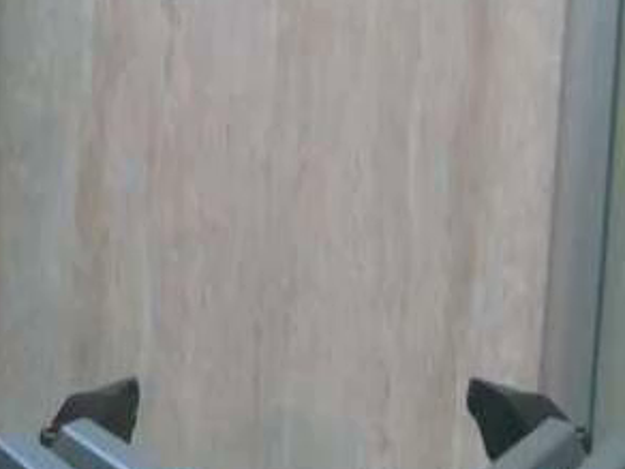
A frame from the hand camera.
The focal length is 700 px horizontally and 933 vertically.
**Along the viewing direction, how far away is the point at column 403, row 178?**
62.0 centimeters

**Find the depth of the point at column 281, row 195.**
60.5 centimeters

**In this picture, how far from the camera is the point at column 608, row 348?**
63.5 centimeters

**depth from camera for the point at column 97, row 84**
57.2 centimeters

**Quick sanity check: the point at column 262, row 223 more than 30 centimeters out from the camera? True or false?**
True

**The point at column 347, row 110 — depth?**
60.6 centimeters

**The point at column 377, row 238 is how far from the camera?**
62.2 centimeters

